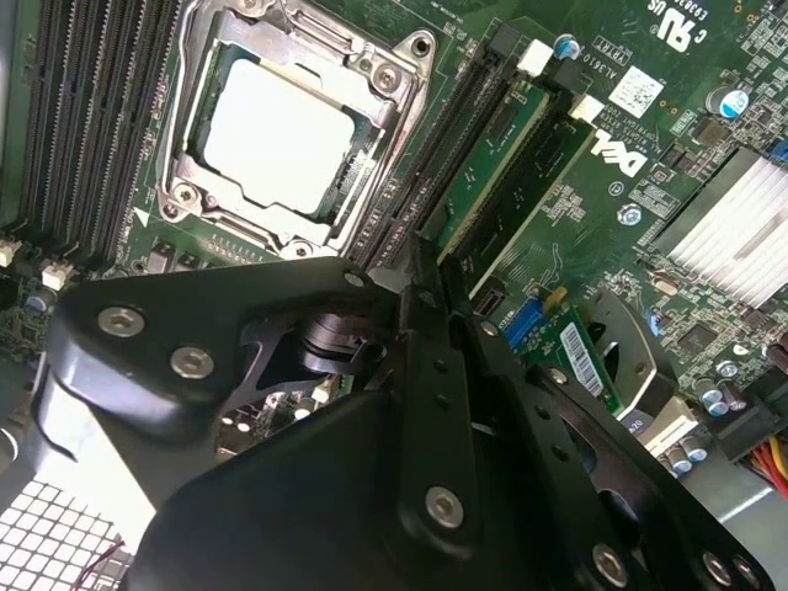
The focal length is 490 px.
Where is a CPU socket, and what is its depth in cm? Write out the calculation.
Pixel: (293, 116)
Endpoints: (174, 101), (398, 154)
Span in pixels = √((398 − 174)² + (154 − 101)²) = 230 px
Physical span ≈ 7.7 cm
Depth = focal length × physical span ÷ span in pixels = 490 × 7.7 ÷ 230 = 16.4 cm
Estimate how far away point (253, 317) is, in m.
0.091
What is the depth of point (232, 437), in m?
0.236
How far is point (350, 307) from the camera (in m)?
0.114
